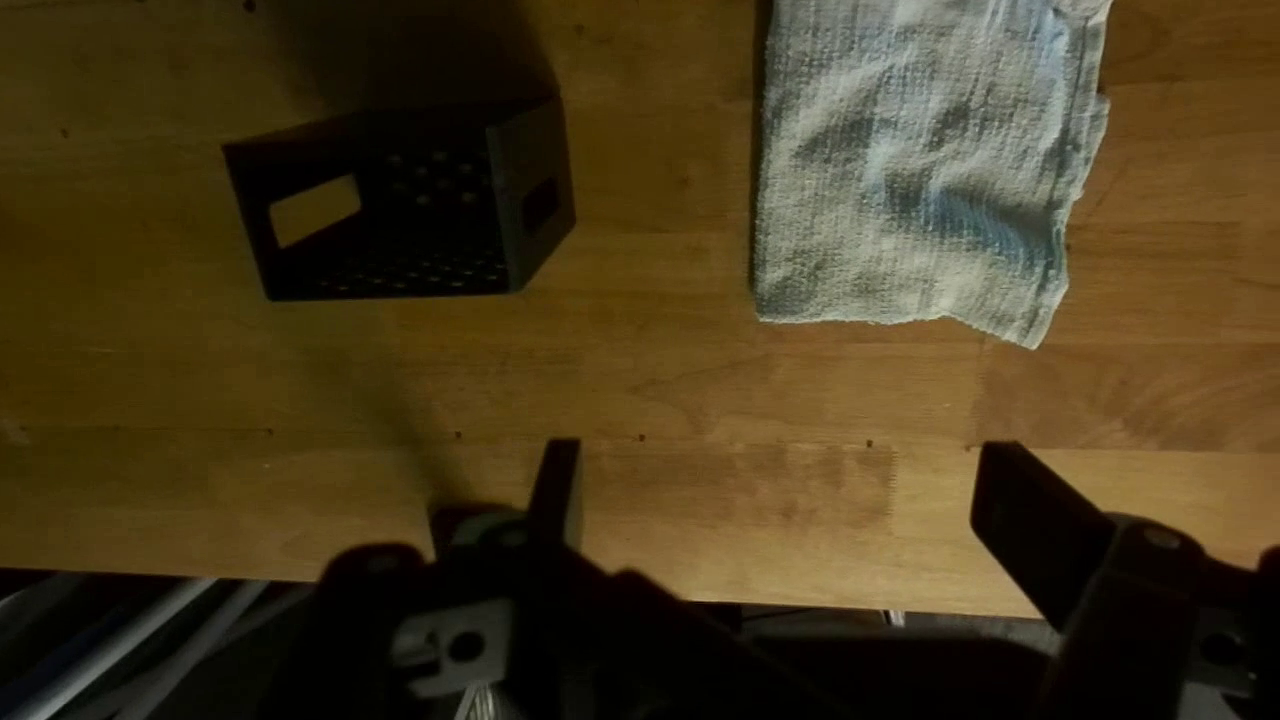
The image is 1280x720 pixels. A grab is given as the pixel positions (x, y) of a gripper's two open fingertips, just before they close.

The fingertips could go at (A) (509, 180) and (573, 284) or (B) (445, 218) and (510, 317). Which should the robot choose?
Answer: B

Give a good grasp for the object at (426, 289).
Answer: [[233, 208], [343, 199]]

